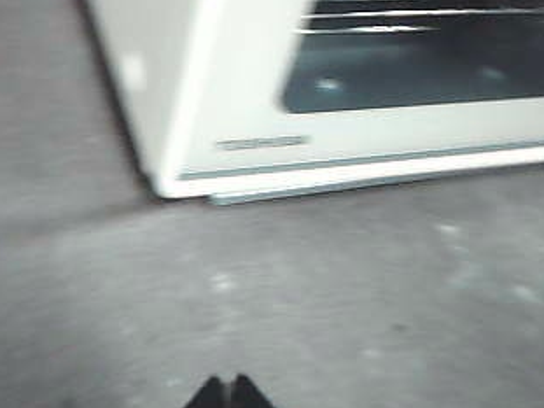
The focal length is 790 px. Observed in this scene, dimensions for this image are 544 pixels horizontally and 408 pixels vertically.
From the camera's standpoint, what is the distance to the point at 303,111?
1.064ft

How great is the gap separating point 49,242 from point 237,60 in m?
0.116

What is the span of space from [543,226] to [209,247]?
6.99 inches

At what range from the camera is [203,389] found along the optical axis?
116 millimetres

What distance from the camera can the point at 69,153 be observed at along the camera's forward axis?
366mm

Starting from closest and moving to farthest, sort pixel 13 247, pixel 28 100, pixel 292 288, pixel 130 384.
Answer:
pixel 130 384
pixel 13 247
pixel 292 288
pixel 28 100

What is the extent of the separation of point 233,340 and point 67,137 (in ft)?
0.419

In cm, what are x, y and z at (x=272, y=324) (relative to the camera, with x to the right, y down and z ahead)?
(0.0, 5.1, 33.6)

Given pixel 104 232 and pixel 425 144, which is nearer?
pixel 104 232

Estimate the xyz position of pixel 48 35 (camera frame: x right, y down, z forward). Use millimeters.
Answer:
(-117, -88, 412)

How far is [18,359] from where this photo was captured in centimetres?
29.6

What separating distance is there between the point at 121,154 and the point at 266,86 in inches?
3.97

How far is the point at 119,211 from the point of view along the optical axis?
35.3 centimetres

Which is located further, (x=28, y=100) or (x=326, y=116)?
(x=28, y=100)

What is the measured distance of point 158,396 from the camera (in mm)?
302

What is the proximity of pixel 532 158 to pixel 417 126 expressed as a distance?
0.081 m

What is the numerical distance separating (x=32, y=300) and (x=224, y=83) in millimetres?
116

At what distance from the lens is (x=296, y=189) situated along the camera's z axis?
1.216 feet

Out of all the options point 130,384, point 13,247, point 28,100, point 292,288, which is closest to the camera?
point 130,384

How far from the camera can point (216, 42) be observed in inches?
10.88

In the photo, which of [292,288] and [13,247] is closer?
[13,247]

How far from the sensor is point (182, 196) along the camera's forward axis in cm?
36.7

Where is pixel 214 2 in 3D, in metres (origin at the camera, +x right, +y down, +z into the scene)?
(-0.019, -0.066, 0.262)
